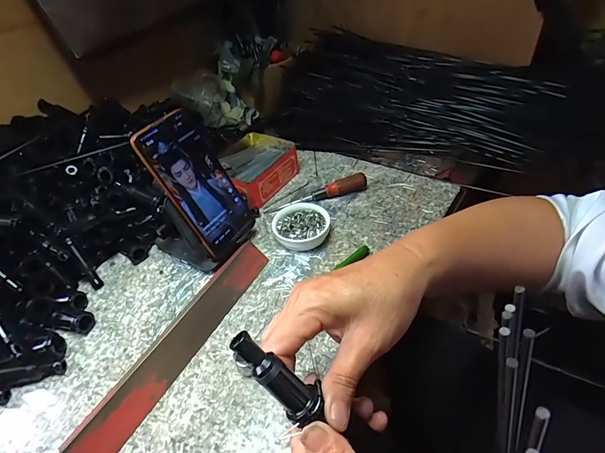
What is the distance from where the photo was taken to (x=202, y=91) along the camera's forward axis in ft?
2.383

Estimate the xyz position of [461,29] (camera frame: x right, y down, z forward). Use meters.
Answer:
(0.316, -0.390, 0.723)

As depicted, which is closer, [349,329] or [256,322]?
[349,329]

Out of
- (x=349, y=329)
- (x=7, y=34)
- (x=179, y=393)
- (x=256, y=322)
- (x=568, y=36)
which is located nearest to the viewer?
(x=349, y=329)

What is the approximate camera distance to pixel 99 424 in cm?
31.0

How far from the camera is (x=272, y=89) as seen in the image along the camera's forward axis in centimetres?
73.5

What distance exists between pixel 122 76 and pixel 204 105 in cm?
22.6

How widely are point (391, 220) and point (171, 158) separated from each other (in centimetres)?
28.7

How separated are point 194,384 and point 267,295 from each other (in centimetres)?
11.9

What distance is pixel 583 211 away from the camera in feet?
1.032

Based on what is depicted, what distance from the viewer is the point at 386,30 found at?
827mm

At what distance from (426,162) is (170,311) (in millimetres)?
462

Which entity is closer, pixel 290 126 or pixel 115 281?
pixel 115 281

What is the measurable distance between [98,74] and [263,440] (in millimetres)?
827

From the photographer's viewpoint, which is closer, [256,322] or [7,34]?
[256,322]

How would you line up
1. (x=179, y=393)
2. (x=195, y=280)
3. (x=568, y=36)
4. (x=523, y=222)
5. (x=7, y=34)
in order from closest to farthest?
(x=523, y=222)
(x=179, y=393)
(x=195, y=280)
(x=7, y=34)
(x=568, y=36)

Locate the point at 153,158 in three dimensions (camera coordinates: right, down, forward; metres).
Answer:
(-0.159, -0.073, 0.390)

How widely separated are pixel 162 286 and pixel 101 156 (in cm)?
20.2

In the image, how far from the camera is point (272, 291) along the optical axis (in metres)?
0.422

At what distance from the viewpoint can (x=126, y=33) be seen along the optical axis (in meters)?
0.583

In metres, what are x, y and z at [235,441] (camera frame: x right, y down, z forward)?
(-0.057, 0.182, 0.308)

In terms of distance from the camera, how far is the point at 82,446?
299 millimetres

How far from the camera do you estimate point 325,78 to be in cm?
70.7
